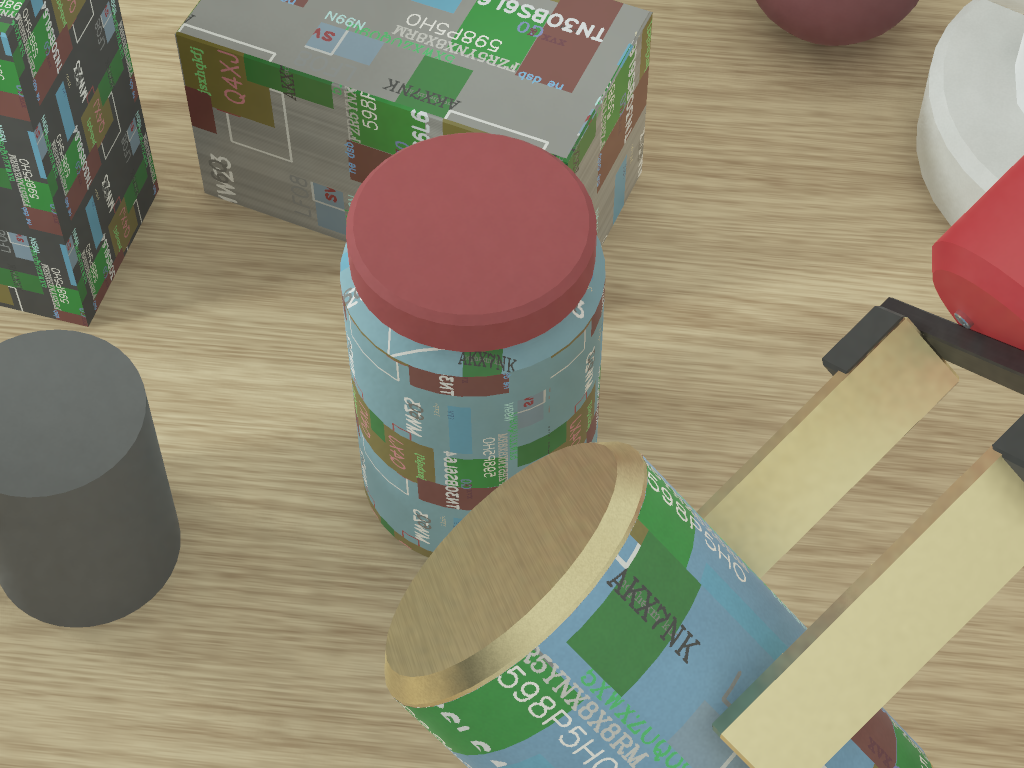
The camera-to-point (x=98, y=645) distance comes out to 60.8cm.
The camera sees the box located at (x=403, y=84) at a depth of 63.2cm.
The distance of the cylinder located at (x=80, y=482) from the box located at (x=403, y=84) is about 16.1cm.
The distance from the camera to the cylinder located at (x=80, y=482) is 55.6cm.
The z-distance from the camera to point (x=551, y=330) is 54.1cm.
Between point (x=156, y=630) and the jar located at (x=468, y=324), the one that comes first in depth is the jar located at (x=468, y=324).
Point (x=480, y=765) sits 43.8cm from the camera.
